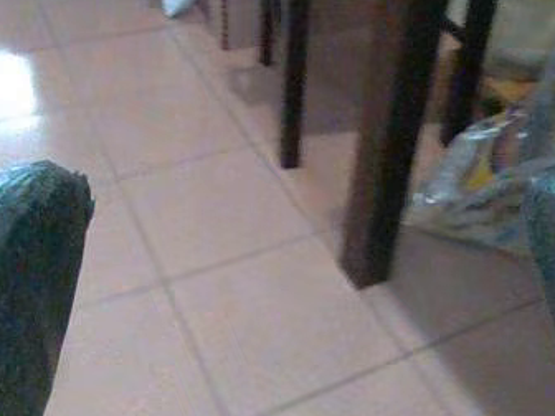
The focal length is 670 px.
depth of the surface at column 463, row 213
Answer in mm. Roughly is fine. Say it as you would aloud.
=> one thousand one hundred seventeen millimetres
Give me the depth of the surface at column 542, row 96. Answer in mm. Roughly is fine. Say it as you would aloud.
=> one thousand fifty-nine millimetres
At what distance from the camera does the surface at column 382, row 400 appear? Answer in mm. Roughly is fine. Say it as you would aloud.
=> nine hundred thirty-four millimetres
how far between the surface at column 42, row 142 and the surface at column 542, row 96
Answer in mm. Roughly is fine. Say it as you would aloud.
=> nine hundred twenty-six millimetres
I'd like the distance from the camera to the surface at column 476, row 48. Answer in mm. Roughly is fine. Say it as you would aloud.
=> one thousand two hundred fourteen millimetres
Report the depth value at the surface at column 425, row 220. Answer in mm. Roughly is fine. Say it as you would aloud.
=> one thousand one hundred sixty-four millimetres
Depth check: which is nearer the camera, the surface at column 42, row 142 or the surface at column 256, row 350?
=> the surface at column 256, row 350
